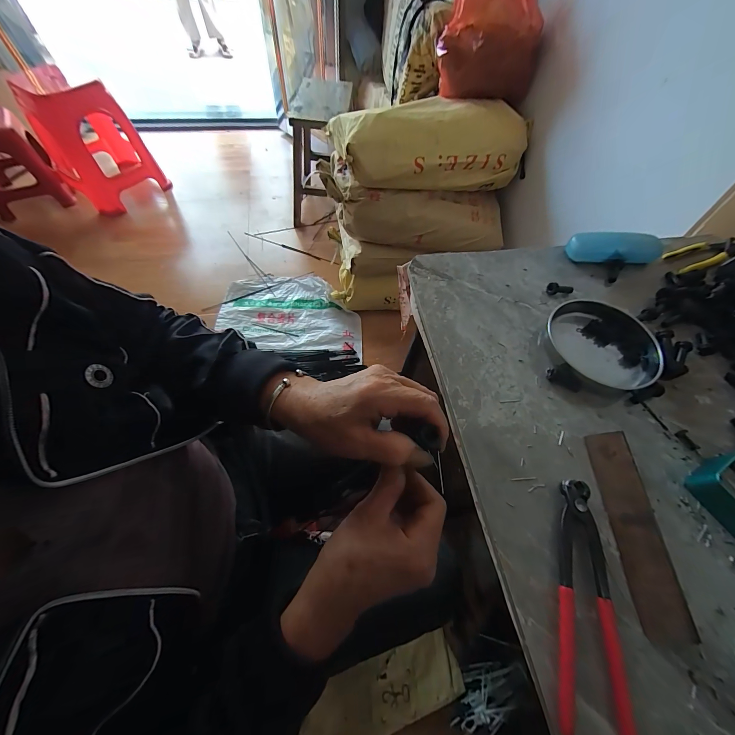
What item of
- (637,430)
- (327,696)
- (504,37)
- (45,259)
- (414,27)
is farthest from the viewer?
(414,27)

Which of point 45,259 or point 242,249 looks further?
point 242,249

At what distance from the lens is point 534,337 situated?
1.441ft

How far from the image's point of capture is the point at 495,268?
50.4 cm

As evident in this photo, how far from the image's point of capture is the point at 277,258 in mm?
1656

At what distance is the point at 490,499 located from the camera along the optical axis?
329 millimetres

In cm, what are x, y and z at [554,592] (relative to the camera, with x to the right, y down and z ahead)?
(17.6, 21.2, 29.2)

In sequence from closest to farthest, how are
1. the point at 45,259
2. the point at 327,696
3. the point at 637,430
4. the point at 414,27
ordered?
the point at 45,259 → the point at 637,430 → the point at 327,696 → the point at 414,27

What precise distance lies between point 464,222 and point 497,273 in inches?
31.24

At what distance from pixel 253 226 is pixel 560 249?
68.14 inches

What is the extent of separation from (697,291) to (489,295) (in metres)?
0.350

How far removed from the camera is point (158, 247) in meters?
1.758

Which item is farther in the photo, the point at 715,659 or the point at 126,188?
the point at 126,188

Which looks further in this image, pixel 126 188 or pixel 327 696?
pixel 126 188

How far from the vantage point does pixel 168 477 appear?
288 millimetres

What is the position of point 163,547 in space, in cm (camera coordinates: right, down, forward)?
(-16.9, 14.9, 25.7)

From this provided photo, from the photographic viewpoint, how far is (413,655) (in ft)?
2.952

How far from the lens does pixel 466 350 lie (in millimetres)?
420

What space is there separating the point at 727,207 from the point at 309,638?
0.961 m

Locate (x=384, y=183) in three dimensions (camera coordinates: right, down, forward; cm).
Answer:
(5.5, -60.0, 101.1)

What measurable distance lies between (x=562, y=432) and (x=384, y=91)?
6.074 ft

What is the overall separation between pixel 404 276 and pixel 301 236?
1.483 m

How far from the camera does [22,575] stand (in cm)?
15.4
